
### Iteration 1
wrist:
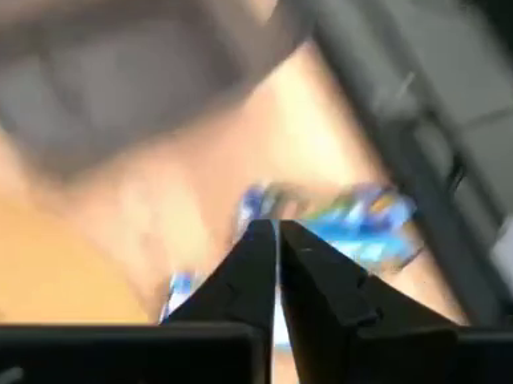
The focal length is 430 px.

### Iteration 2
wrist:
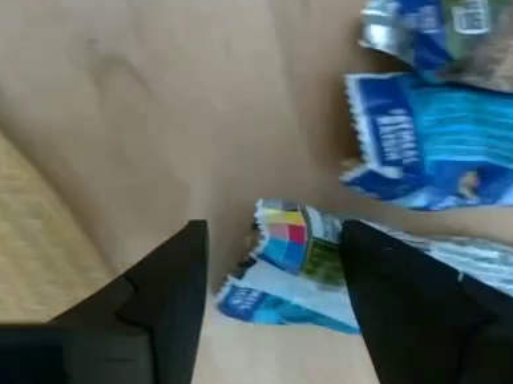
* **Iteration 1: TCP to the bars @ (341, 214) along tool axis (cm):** 17.2
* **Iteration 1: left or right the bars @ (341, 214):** right
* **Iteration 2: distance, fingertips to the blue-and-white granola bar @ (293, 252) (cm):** 0.7
